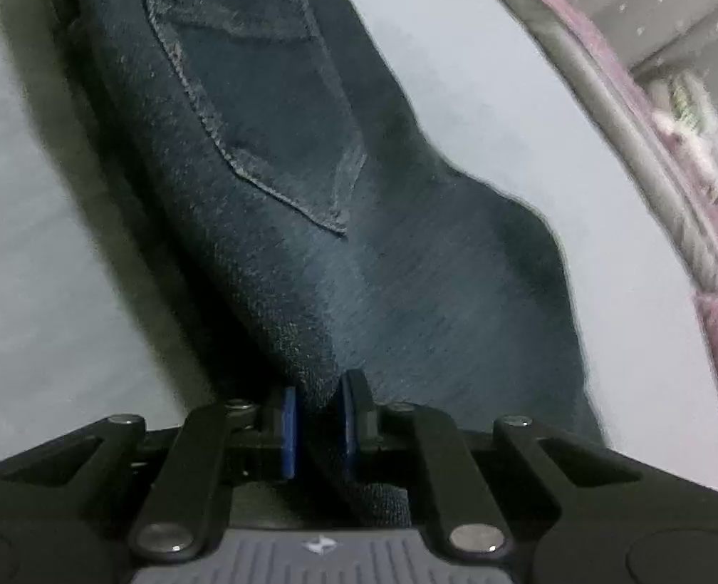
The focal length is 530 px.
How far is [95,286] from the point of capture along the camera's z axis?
0.14 m

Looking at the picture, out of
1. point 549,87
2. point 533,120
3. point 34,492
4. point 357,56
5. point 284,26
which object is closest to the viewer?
point 34,492

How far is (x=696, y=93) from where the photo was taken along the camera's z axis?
181.7 cm

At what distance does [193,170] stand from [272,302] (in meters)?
0.04

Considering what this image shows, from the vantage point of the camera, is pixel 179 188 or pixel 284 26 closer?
pixel 179 188

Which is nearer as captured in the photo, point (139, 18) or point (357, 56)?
point (139, 18)

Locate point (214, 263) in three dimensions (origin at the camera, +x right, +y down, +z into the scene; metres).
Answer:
(-0.040, -0.008, 0.142)

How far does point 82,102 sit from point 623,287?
546 millimetres

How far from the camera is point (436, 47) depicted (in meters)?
0.45

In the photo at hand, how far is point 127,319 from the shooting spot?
5.56 inches

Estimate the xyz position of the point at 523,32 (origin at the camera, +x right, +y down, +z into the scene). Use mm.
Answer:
(311, -468, 860)

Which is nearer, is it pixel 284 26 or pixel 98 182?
pixel 98 182

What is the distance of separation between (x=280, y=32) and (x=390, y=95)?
2.55 inches

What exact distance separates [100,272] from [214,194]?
1.61 inches

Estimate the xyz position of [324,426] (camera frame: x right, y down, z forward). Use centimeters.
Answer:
(-0.9, 3.7, 14.3)

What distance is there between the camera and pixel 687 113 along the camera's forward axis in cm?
174.6

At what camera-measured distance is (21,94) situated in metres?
0.14

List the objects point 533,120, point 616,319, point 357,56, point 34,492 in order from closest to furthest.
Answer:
point 34,492
point 357,56
point 616,319
point 533,120

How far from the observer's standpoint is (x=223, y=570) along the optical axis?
0.06 m

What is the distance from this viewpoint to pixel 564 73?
0.91 meters

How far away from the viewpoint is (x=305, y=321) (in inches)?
5.80

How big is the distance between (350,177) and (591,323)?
0.966ft

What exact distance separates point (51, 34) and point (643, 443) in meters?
0.49
